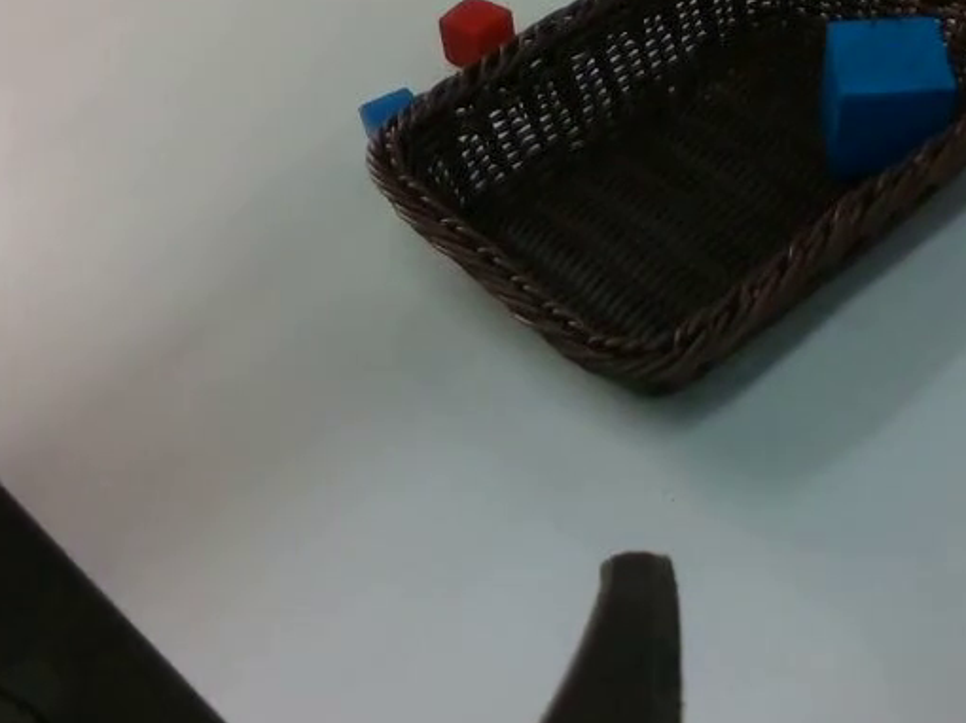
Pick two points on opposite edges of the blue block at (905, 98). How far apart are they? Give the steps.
True size ≈ 5.8 cm
Edge pixels: (822, 98), (955, 98)
Size in pixels = 955 − 822 = 133 px
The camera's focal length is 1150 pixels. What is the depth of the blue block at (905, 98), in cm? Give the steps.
Depth = focal length × true size ÷ size in pixels = 1150 × 5.8 ÷ 133 = 50.2 cm
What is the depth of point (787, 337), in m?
0.502
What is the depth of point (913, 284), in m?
0.517
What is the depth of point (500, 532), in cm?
44.8
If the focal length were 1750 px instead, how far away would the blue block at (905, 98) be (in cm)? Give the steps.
Depth = focal length × true size ÷ size in pixels = 1750 × 5.8 ÷ 133 = 76.3 cm
